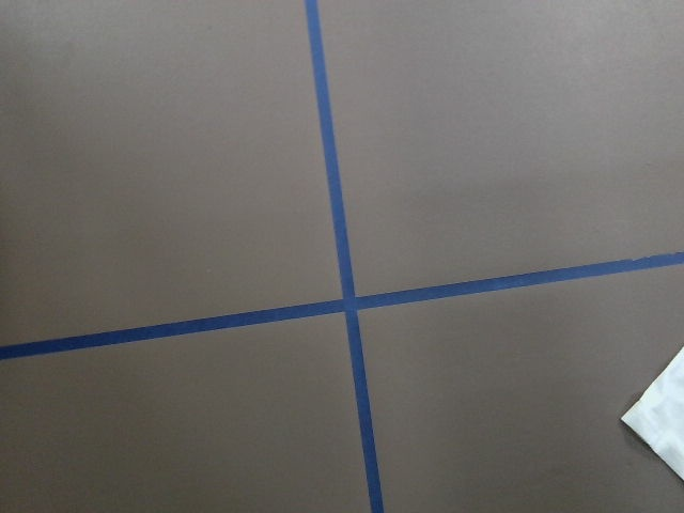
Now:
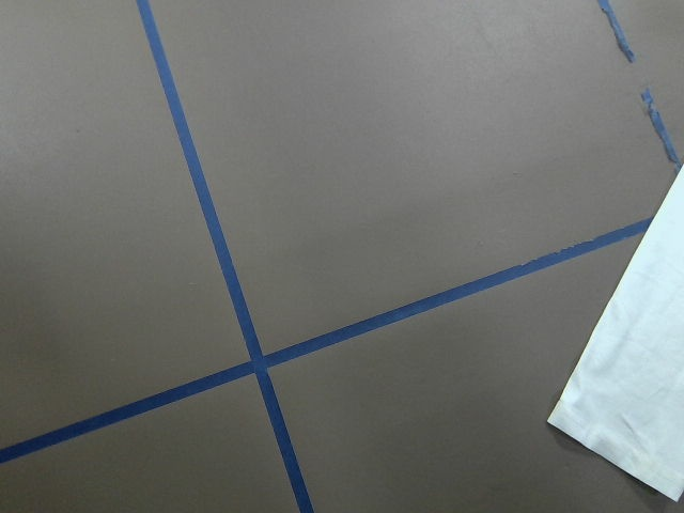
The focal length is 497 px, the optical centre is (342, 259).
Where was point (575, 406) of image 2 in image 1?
[653, 410]
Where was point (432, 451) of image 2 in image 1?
[502, 423]
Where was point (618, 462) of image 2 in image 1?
[679, 471]
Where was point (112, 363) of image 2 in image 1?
[208, 273]
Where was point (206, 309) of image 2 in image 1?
[308, 239]
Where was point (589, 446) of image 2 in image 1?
[657, 450]
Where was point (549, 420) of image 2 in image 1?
[623, 418]
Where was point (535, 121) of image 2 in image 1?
[682, 112]
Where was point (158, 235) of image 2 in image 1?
[273, 154]
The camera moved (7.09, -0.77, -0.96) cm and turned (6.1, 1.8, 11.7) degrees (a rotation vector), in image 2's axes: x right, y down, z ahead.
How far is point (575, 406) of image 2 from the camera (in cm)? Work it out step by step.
In image 1: (653, 410)
Lens distortion: small
Corrected for the turn = (653, 410) rotated by (-6.1, -1.8, -11.7) degrees = (671, 399)
Shift in x = 671 - 575 = 96 px
Pixels from centre = 671 - 342 = 329 px
Depth = (focal length × move right - pixels from centre × move ahead) / shift = (497 × 7.09 - 329 × (-0.96)) / 96 = (3523.73 - (-315.84)) / 96 = 3839.57 / 96 = 40.0 cm
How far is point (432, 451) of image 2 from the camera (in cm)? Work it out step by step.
In image 1: (502, 423)
Lens distortion: small
Corrected for the turn = (502, 423) rotated by (-6.1, -1.8, -11.7) degrees = (527, 446)
Shift in x = 527 - 432 = 95 px
Pixels from centre = 527 - 342 = 185 px
Depth = (focal length × move right - pixels from centre × move ahead) / shift = (497 × 7.09 - 185 × (-0.96)) / 95 = (3523.73 - (-177.6)) / 95 = 3701.33 / 95 = 39.0 cm
